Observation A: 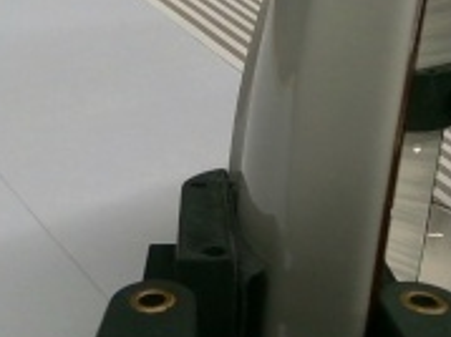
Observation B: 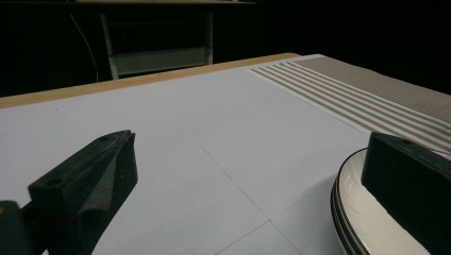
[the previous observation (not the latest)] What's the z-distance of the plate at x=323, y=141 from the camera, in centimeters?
approximately 7.0 cm
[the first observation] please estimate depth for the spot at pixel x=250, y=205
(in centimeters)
approximately 8.8 cm
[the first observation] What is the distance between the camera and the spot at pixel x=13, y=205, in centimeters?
approximately 25.1 cm
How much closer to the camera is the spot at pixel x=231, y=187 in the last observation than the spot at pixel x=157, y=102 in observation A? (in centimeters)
12.2 cm
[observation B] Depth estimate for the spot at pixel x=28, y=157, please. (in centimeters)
approximately 25.8 cm
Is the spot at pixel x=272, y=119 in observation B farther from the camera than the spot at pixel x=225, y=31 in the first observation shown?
no
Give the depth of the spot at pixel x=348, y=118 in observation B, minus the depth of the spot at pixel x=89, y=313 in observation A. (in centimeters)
15.2 cm
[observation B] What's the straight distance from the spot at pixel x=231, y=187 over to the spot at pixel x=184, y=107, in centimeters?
approximately 18.1 cm
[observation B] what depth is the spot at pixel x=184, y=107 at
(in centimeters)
approximately 37.6 cm
